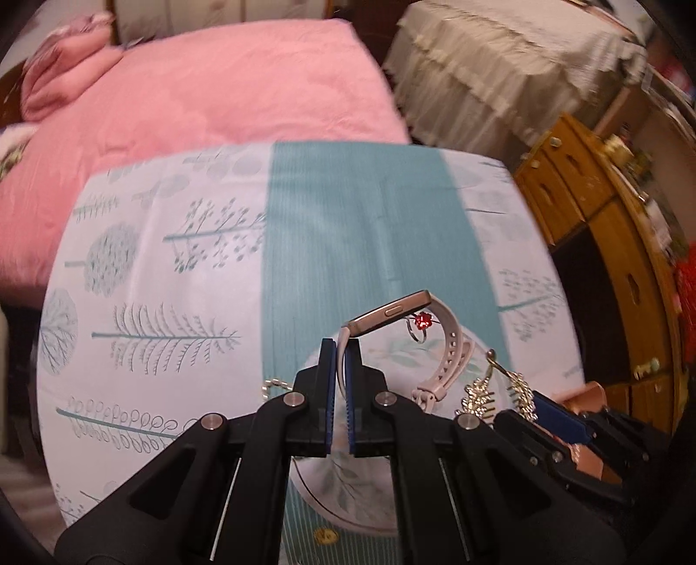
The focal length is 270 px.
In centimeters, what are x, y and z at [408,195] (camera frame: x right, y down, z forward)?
(7.6, -8.8, 28.7)

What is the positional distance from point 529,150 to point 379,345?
1.095m

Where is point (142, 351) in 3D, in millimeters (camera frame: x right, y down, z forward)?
(-170, 67, 175)

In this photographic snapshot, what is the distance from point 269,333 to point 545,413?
0.679ft

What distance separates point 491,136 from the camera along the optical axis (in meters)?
0.815

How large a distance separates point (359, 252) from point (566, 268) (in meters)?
1.015

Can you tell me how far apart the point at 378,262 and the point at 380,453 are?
19.1cm

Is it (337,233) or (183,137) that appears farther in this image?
(183,137)

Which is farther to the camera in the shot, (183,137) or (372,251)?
(183,137)

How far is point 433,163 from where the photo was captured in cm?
32.3

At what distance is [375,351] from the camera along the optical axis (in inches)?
8.17

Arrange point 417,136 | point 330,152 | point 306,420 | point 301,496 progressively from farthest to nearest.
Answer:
point 417,136, point 330,152, point 301,496, point 306,420

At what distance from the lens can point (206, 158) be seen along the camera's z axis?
27.6cm

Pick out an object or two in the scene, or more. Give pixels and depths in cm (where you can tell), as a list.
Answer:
- watch (394, 311): 11.5 cm
- ring (421, 324)

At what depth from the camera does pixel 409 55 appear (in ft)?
4.352

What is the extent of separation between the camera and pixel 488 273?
258 mm

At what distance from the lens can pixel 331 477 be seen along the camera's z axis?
15.8cm

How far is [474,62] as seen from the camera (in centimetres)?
78.6
